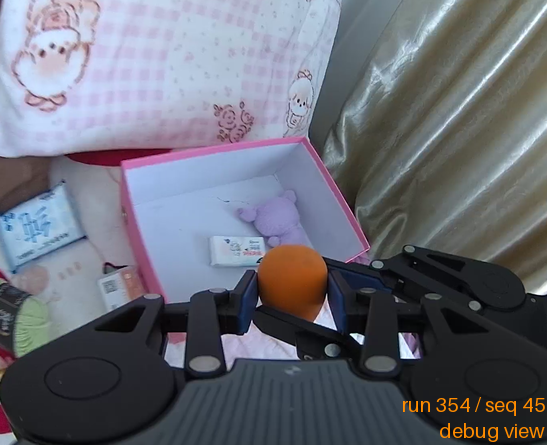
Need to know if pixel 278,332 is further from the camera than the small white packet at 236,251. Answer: No
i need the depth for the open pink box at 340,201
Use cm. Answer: 43.7
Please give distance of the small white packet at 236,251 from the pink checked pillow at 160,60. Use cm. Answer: 28.9
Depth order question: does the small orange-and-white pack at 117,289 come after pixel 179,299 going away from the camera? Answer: No
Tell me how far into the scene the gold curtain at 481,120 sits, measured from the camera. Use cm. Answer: 55.9
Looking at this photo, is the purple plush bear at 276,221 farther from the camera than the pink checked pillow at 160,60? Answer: Yes
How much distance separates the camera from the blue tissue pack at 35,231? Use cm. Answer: 29.3
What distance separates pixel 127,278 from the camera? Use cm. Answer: 32.7
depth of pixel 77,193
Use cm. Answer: 35.9
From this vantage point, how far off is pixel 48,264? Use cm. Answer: 30.6
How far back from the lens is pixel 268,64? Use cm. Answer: 47.0
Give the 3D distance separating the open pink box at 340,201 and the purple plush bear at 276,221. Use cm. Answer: 10.2
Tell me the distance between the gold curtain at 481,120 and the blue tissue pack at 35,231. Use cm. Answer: 88.0
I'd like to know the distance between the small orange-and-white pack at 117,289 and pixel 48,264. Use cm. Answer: 11.0
